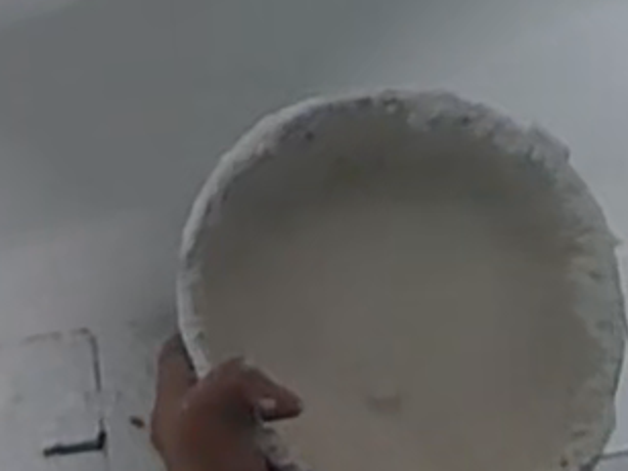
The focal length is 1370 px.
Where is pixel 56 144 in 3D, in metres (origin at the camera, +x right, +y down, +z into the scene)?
(-0.263, -0.093, 1.407)

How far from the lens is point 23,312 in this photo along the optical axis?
1.488 m

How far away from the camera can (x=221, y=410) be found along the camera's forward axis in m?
0.533

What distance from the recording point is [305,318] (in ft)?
2.062

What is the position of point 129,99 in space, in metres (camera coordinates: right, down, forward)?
(-0.186, -0.138, 1.390)

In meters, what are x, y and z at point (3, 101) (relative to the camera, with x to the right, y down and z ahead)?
(-0.310, -0.134, 1.379)

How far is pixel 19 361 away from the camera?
4.897ft

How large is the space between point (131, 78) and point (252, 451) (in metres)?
0.894

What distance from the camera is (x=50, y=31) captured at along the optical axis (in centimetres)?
135.1

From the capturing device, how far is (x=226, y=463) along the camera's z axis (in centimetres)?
53.3

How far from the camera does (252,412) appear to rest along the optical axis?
533 millimetres

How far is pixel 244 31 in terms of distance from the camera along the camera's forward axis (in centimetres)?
135.9

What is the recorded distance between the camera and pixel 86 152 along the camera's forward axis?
1.412m
